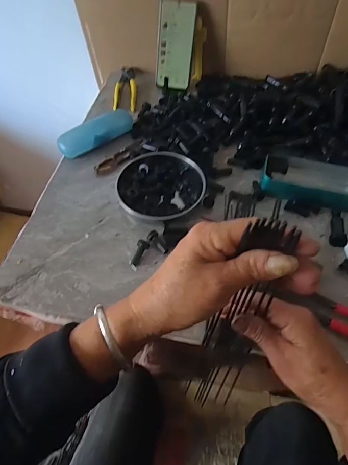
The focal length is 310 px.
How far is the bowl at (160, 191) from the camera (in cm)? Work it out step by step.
Opposite edges: (115, 185), (206, 185)
Real size across the view ≈ 14.7 cm
Size in pixels = 206 − 115 = 91 px
Depth = focal length × real size ÷ size in pixels = 310 × 14.7 ÷ 91 = 50.1 cm
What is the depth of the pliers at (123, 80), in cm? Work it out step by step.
Opposite edges: (134, 70), (130, 111)
Real size across the view ≈ 9.2 cm
Size in pixels = √((134 − 130)² + (111 − 70)²) = 41 px
Depth = focal length × real size ÷ size in pixels = 310 × 9.2 ÷ 41 = 69.6 cm
